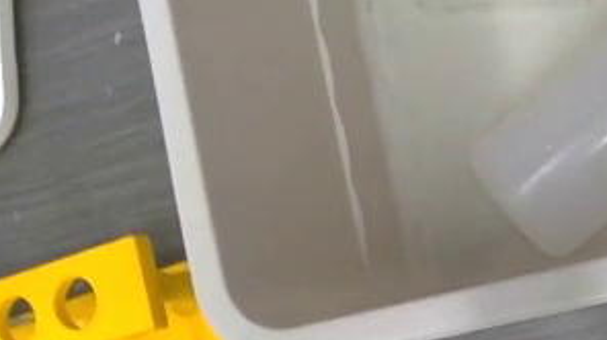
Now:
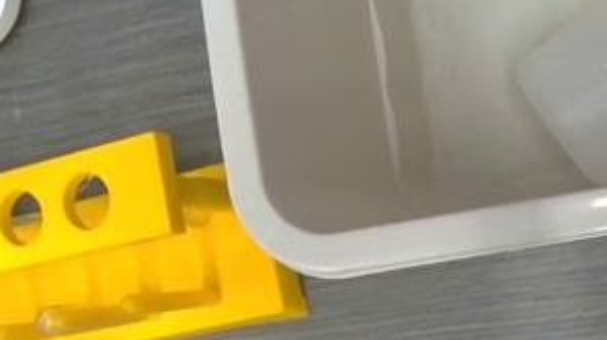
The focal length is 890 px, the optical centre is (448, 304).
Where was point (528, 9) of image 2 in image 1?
[482, 93]
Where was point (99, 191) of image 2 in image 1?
[86, 292]
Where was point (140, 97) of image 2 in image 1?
[129, 196]
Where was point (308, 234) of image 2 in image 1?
[271, 330]
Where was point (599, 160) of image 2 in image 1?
[552, 237]
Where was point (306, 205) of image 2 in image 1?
[268, 302]
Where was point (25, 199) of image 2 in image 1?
[19, 304]
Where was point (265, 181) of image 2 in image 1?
[226, 281]
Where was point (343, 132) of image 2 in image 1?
[307, 225]
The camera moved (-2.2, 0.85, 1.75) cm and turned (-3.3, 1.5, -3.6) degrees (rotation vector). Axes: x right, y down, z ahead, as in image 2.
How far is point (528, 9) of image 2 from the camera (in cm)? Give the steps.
Match in image 1: (482, 93)
Lens distortion: small
Corrected for the turn = (482, 93) rotated by (3.3, -1.5, 3.6) degrees = (474, 40)
Shift in x = 474 - 528 = -54 px
Pixels from centre = 474 - 448 = 26 px
Depth = (focal length * move right - pixels from centre * move ahead) / shift = (890 * (-2.2) - 26 * 1.75) / (-54) = (-1958 - 45.5) / (-54) = -2003.5 / (-54) = 37.1 cm
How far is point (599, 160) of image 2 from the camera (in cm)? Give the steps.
Match in image 1: (552, 237)
Lens distortion: small
Corrected for the turn = (552, 237) rotated by (3.3, -1.5, 3.6) degrees = (535, 191)
Shift in x = 535 - 599 = -64 px
Pixels from centre = 535 - 448 = 87 px
Depth = (focal length * move right - pixels from centre * move ahead) / shift = (890 * (-2.2) - 87 * 1.75) / (-64) = (-1958 - 152.25) / (-64) = -2110.25 / (-64) = 33.0 cm
